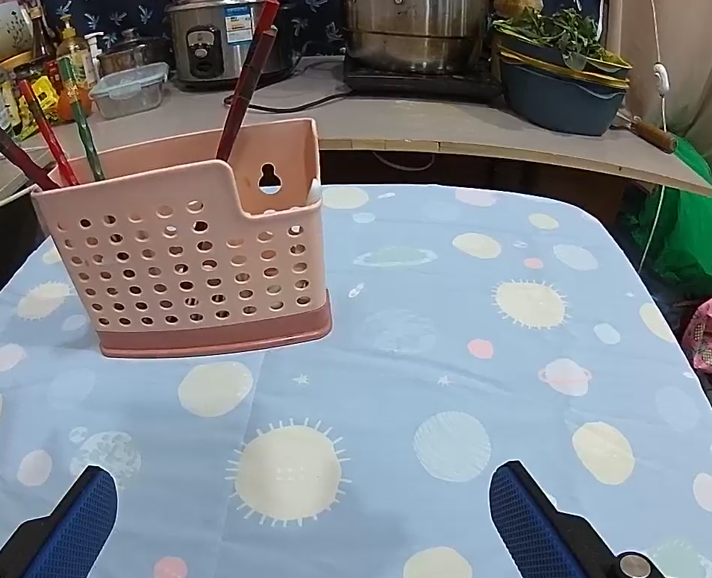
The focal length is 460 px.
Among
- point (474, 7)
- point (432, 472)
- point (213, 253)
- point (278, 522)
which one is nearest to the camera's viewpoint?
point (278, 522)

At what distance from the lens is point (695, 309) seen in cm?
80.2

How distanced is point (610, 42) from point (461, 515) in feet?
3.644

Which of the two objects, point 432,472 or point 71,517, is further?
point 432,472

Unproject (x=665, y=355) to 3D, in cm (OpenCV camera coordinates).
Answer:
(26.6, 4.7, 32.7)

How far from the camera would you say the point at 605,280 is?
40.8 centimetres

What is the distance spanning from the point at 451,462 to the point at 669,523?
0.505 feet

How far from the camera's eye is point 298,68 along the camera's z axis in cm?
98.3

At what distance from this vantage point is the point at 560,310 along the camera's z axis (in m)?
0.367

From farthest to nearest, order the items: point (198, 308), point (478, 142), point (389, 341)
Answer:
point (478, 142)
point (389, 341)
point (198, 308)

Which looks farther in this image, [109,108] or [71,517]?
[109,108]

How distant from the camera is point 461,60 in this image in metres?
0.752

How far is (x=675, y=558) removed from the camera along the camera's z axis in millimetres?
191

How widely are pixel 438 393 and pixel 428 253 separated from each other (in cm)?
16.7

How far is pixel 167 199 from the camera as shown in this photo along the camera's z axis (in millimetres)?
254

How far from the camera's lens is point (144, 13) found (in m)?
0.976

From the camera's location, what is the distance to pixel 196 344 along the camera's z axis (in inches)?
12.82

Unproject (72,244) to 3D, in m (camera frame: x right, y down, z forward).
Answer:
(-0.189, -0.035, 0.268)

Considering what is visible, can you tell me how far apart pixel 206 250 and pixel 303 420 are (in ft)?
0.407

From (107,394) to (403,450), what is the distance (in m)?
0.213

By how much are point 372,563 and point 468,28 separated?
0.812 m

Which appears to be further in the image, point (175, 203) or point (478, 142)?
point (478, 142)

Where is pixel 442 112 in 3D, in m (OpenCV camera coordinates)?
(0.145, -0.289, 0.712)
